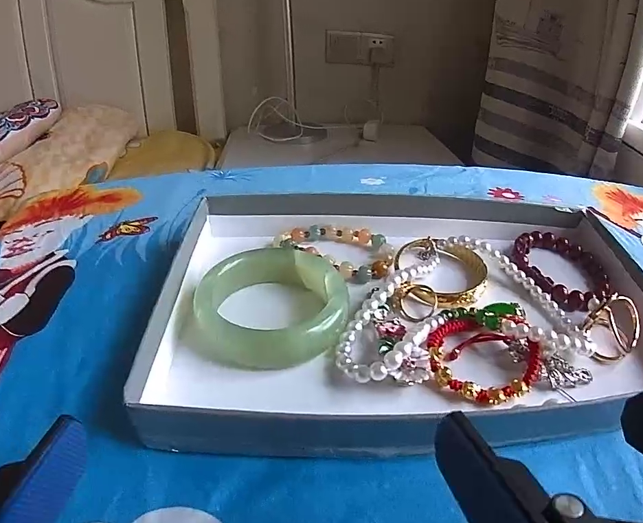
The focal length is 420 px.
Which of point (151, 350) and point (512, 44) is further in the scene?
point (512, 44)

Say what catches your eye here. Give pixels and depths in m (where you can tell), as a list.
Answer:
- curtain (571,20): 0.630 m
- dark red bead bracelet (562,269)
- green jade bangle (270,306)
- white pearl strand (372,353)
- white nightstand (332,143): 0.920 m
- red cord bracelet (482,361)

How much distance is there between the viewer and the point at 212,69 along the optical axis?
36.68 inches

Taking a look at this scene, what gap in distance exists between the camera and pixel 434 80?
1.033 m

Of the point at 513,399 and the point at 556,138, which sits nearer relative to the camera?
the point at 513,399

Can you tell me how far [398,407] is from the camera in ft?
0.574

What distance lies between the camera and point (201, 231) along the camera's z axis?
258 mm

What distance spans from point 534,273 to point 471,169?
19.7 centimetres

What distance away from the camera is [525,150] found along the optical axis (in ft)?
2.565

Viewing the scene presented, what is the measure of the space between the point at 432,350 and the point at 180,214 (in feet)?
0.727

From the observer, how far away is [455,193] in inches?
14.40

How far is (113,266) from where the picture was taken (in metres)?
0.259

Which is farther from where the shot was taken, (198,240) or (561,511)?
(198,240)

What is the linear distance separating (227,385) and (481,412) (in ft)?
0.361

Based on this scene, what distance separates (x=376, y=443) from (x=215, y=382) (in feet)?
0.258

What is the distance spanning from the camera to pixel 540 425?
147mm

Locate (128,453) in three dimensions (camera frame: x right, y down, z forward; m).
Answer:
(-0.079, 0.079, 0.149)

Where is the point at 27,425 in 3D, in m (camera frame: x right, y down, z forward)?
(-0.136, 0.075, 0.152)
